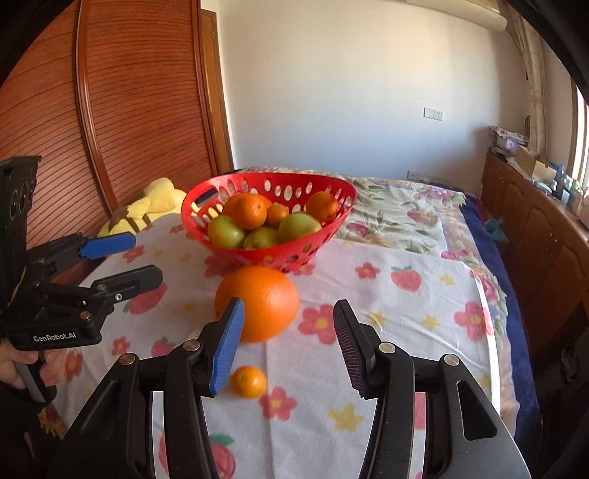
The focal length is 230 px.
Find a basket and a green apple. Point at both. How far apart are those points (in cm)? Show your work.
Basket: at (289, 190), depth: about 40.6 cm
Green apple: at (299, 225), depth: about 27.0 cm
Difference in the image plane: about 7.6 cm
Depth difference = 40.6 - 27.0 = 13.6 cm
Total distance = sqrt(difference in the image plane^2 + depth difference^2) = sqrt(7.6^2 + 13.6^2) = 15.6 cm
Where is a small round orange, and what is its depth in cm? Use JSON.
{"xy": [248, 380], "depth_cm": 16.8}
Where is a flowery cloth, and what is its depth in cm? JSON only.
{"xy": [309, 426], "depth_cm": 15.5}
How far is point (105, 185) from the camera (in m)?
0.64
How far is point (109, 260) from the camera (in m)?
0.36
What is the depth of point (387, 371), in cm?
6.6
